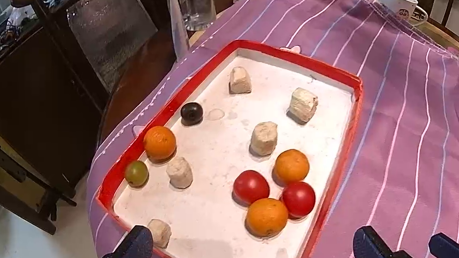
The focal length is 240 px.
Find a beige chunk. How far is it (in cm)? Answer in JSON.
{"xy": [264, 139], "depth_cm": 23.1}
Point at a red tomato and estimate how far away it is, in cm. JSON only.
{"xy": [251, 186], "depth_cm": 21.1}
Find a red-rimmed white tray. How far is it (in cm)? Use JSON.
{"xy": [210, 244], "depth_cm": 20.7}
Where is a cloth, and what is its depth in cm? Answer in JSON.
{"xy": [438, 160], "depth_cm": 25.7}
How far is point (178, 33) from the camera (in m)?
0.346
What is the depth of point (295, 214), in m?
0.210
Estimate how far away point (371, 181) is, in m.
0.243
